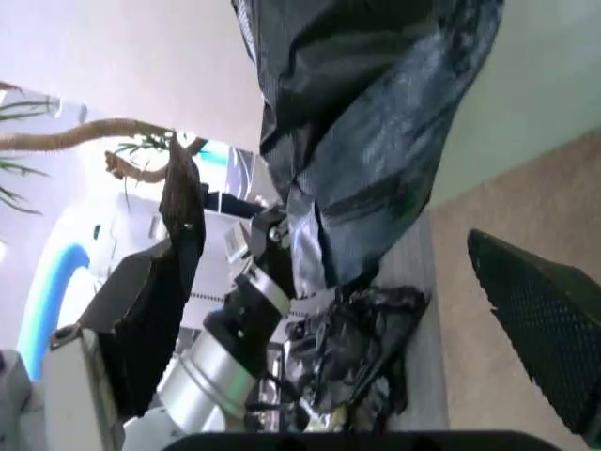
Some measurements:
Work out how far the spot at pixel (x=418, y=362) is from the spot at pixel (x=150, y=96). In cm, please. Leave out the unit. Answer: 82.0
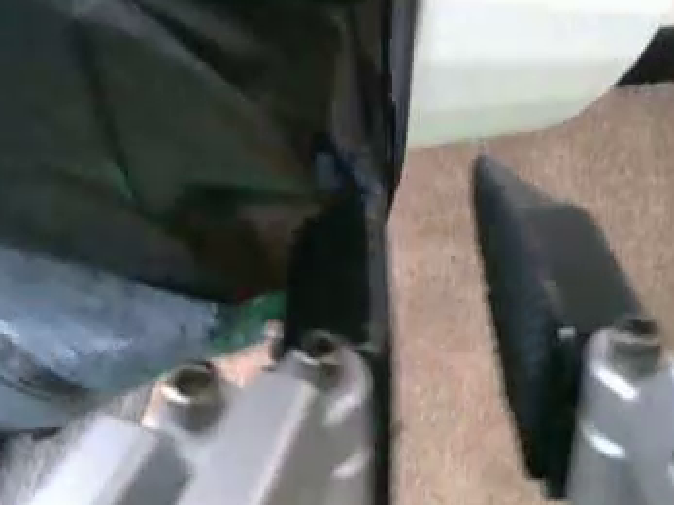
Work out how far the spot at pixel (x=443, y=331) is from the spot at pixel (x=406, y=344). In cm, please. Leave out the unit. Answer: 4.1
